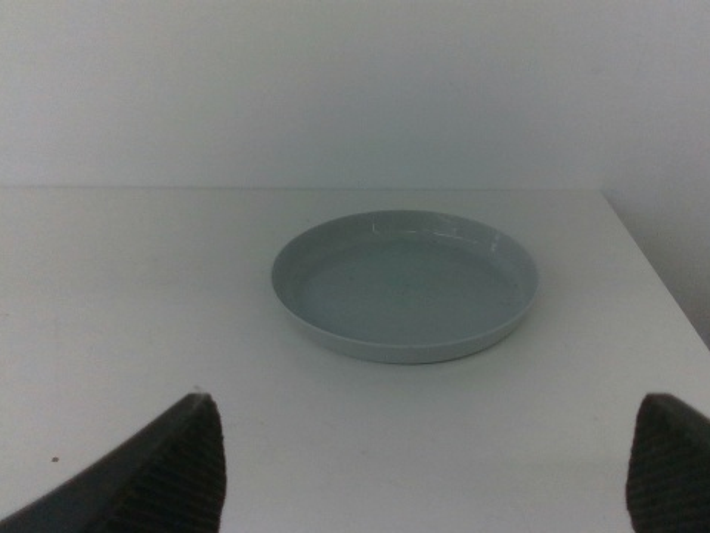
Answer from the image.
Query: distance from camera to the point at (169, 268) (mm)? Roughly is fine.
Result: about 505 millimeters
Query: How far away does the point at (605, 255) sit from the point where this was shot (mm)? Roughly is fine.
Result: about 533 millimeters
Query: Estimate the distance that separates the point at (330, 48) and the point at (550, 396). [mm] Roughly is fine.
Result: about 362 millimeters
